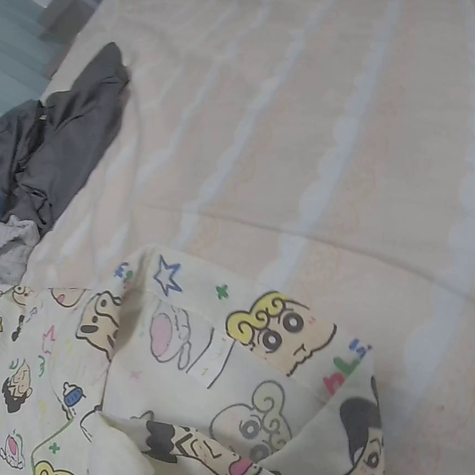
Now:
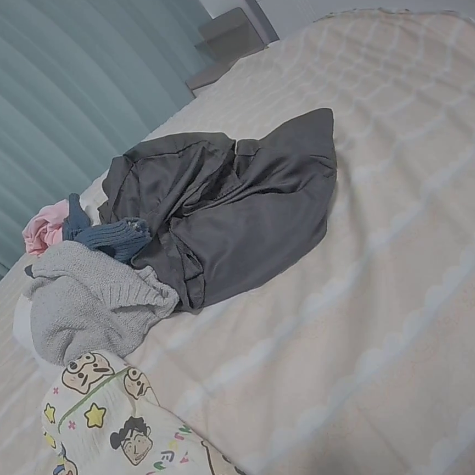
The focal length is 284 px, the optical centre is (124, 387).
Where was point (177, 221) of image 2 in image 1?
[20, 175]
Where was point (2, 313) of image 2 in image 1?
out of view
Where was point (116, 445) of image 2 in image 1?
[15, 338]
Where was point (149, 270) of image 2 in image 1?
[12, 218]
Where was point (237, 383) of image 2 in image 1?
[75, 247]
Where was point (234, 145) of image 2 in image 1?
[41, 103]
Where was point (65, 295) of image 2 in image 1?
out of view
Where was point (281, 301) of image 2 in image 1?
[96, 183]
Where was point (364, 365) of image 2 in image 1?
[142, 179]
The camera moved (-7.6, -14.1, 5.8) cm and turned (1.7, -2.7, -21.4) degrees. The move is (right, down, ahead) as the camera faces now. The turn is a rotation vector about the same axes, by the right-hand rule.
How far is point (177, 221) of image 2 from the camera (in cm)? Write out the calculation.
Match in image 1: (20, 175)
Lens distortion: too large to triangulate
Estimated depth: about 29.9 cm
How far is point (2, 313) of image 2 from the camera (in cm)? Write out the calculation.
Match in image 1: out of view, so can't triangulate
Estimated depth: about 78.8 cm
